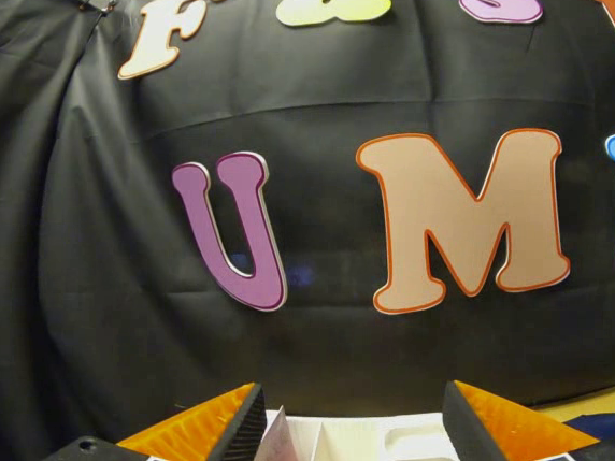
For this image, determine the depth of the point at (376, 82).
a. 17.4 cm
b. 30.3 cm
c. 92.0 cm
d. 52.8 cm
d.

i need the depth for the point at (246, 69)
a. 31.1 cm
b. 57.0 cm
c. 17.0 cm
b.

Please identify which of the point at (104, 31) and the point at (362, 290) is nearest the camera.
a. the point at (104, 31)
b. the point at (362, 290)
b.

Of the point at (111, 275) and the point at (444, 222), which lies nearer to the camera?
a. the point at (444, 222)
b. the point at (111, 275)
a.

quick q: the point at (120, 326) under 40 cm from the cam?
a. Yes
b. No
b.

how far is the point at (376, 82) from the point at (444, 222) in real life
a. 13.9 cm
b. 62.1 cm
c. 29.4 cm
d. 6.6 cm
c.

Straight-line distance, the point at (246, 69) to the point at (111, 275)?
a. 52.5 cm
b. 78.0 cm
a.

